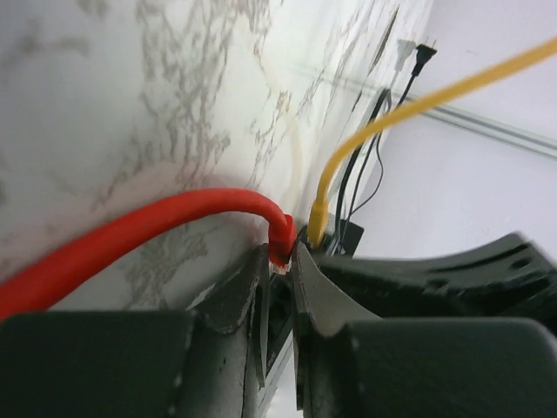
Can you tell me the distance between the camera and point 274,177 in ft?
0.438

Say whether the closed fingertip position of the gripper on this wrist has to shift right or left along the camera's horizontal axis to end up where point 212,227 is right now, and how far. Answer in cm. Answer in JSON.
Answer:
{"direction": "left", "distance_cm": 1.9}

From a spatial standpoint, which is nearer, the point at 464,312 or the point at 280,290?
the point at 464,312

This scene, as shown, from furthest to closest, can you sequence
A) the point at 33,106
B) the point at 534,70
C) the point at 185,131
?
the point at 534,70 → the point at 185,131 → the point at 33,106

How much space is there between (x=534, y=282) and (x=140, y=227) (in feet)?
0.461

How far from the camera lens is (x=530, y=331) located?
0.109ft

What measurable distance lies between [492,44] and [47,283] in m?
0.646

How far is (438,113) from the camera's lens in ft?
2.487

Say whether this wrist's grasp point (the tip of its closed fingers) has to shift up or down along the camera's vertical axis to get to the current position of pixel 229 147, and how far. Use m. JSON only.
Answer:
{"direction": "up", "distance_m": 0.035}

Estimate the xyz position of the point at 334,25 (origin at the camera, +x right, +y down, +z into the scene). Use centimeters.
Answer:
(1.9, -6.9, 12.6)

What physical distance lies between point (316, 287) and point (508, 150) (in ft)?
2.653

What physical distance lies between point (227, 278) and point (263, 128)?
59 millimetres

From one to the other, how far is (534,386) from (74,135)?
0.193ft

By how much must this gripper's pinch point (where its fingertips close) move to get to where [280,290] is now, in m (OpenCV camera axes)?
(0.000, 0.026, 0.040)

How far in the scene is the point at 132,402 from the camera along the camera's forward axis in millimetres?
29

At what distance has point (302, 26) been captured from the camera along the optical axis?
0.099 metres

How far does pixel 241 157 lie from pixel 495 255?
130mm

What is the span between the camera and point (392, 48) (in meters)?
0.282

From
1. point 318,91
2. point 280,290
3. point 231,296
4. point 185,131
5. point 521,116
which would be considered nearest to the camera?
point 185,131

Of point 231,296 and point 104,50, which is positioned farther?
point 231,296

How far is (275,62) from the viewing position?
9.3cm

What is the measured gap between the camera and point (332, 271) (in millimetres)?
174

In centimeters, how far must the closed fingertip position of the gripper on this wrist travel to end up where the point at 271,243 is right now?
1.9

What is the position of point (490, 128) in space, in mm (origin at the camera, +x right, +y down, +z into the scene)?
(447, -177, 731)

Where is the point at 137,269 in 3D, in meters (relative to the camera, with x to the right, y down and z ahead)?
(-0.031, 0.013, 0.072)

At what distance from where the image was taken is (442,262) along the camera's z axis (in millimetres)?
170
